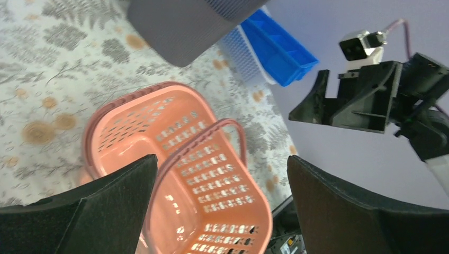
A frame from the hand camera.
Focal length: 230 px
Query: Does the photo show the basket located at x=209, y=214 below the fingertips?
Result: yes
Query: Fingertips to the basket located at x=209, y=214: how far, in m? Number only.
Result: 0.362
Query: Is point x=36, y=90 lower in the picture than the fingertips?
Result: no
